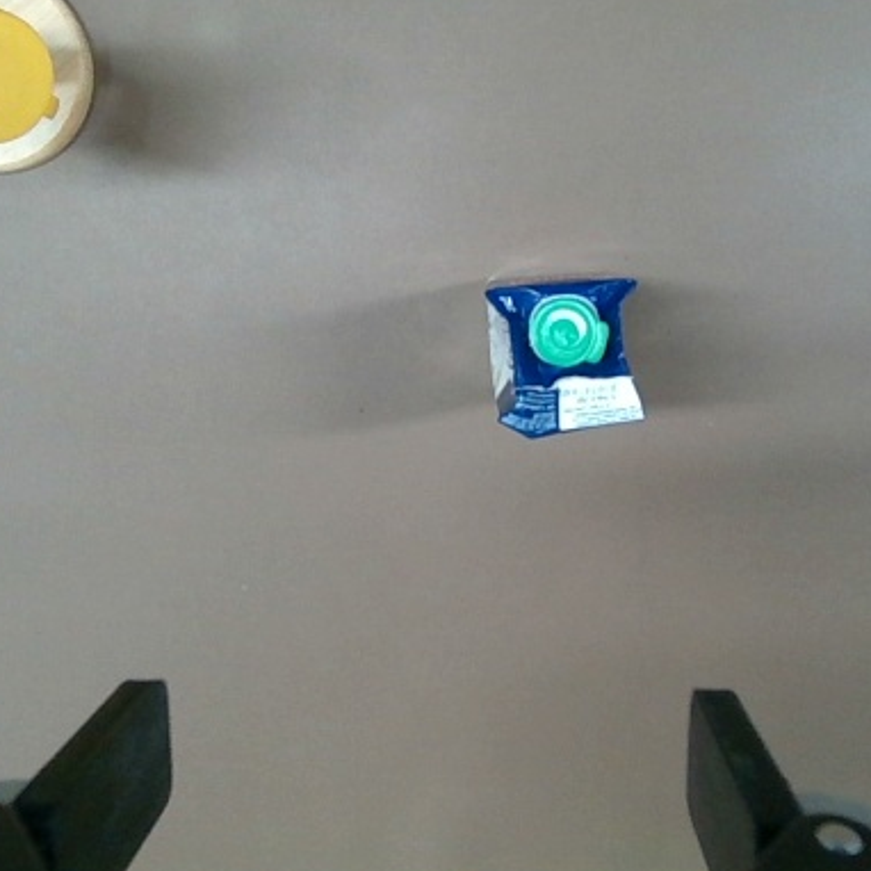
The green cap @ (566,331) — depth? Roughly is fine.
40 cm
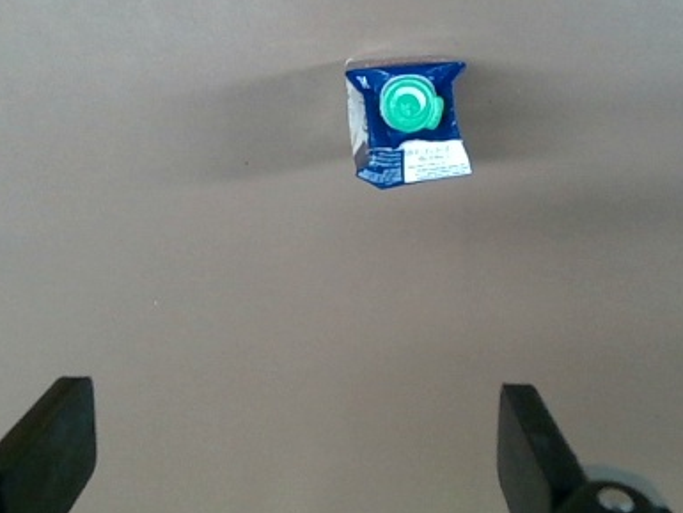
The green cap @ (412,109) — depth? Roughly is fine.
39 cm
